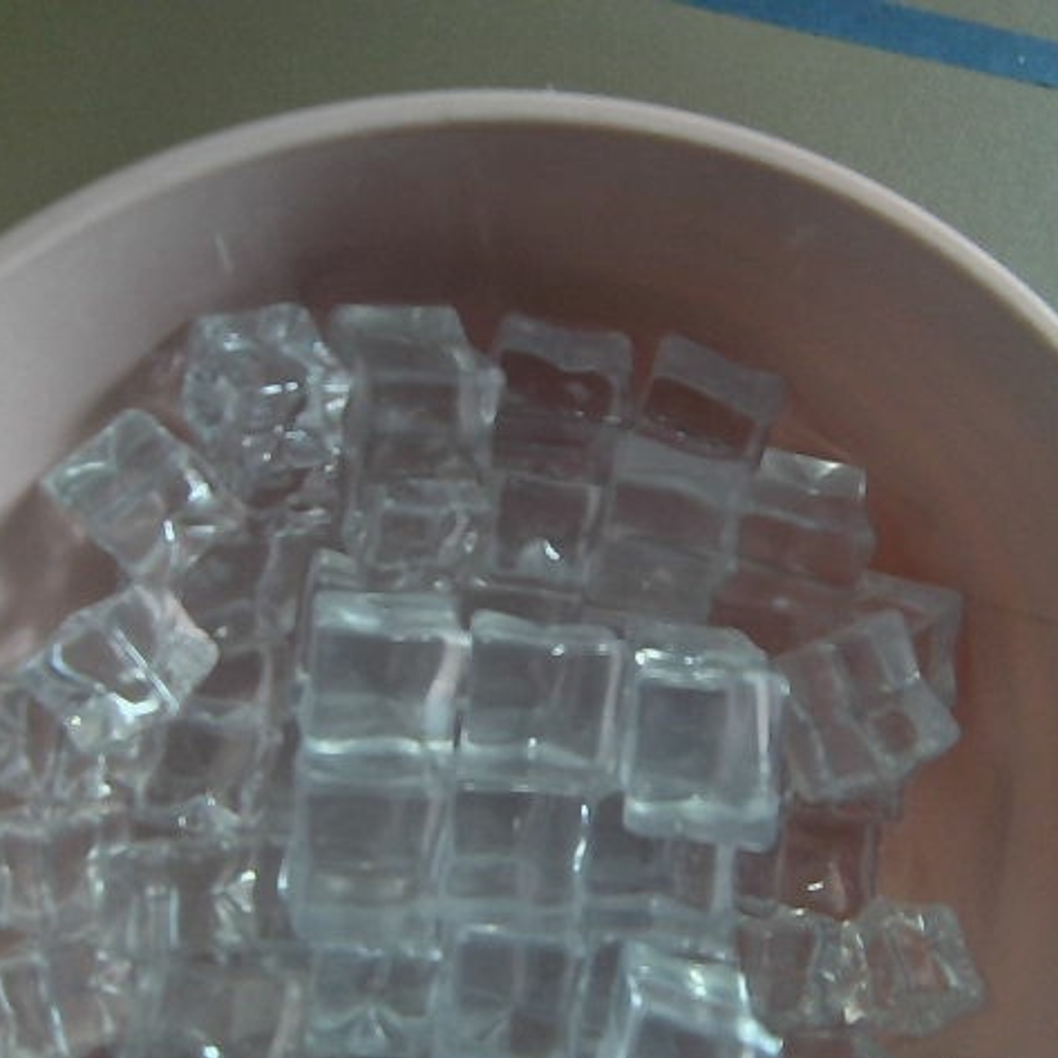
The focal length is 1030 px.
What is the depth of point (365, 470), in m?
0.162
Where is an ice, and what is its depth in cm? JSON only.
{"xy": [137, 490], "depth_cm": 15.5}
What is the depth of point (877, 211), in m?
0.125
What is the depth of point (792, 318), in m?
0.158
